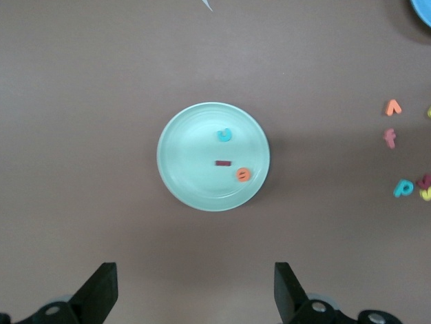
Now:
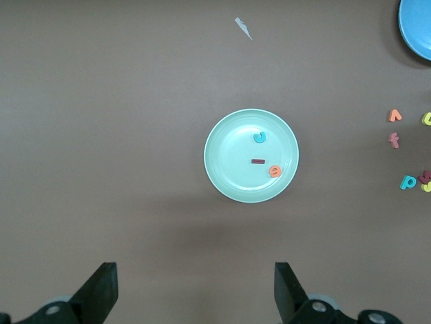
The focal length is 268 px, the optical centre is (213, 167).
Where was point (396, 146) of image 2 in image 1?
[392, 145]
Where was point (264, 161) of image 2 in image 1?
[230, 163]
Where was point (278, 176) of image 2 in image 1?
[247, 180]
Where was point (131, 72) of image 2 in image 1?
[69, 57]
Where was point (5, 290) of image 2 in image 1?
out of view
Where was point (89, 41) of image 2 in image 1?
[14, 17]
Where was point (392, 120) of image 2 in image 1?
[389, 113]
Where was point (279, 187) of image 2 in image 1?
[248, 192]
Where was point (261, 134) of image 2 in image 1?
[226, 131]
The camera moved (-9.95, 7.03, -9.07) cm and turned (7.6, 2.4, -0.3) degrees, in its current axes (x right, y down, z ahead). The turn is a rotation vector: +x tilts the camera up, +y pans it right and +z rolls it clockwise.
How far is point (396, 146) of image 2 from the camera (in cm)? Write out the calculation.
Same point in image 1: (392, 145)
Lens distortion: small
Without the rotation = (392, 145) rotated by (-7.6, -2.4, 0.3) degrees = (376, 182)
Parallax in y = 182 - 146 = 36 px
Pixels from centre = 182 - 167 = 15 px
Depth = (focal length * move down - pixels from centre * move ahead) / parallax = (268 * 7.03 - 15 * (-9.07)) / 36 = (1884.04 - (-136.05)) / 36 = 2020.09 / 36 = 56.1 cm
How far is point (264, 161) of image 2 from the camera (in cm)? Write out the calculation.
Same point in image 1: (230, 163)
Lens distortion: small
Without the rotation = (230, 163) rotated by (-7.6, -2.4, 0.3) degrees = (219, 199)
Parallax in x = 219 - 264 = -45 px
Pixels from centre = 219 - 213 = 6 px
Depth = (focal length * move right - pixels from centre * move ahead) / parallax = (268 * (-9.95) - 6 * (-9.07)) / (-45) = (-2666.6 - (-54.42)) / (-45) = -2612.18 / (-45) = 58.0 cm
